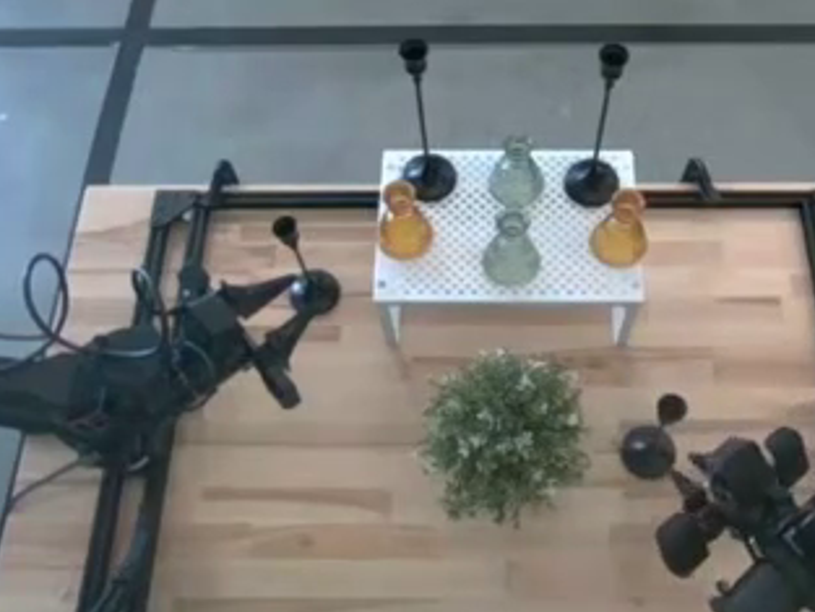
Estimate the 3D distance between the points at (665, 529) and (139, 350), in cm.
52.4
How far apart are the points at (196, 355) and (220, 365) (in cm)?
2.8
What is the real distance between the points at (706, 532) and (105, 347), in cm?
60.1
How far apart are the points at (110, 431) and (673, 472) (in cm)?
61.2
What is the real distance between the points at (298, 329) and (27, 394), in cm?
26.5
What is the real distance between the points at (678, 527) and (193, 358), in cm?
50.7
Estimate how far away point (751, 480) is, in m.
0.79
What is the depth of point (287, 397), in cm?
82.8
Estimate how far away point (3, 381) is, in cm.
80.1
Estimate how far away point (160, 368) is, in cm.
76.5
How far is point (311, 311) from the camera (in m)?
0.88
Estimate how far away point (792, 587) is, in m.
0.72
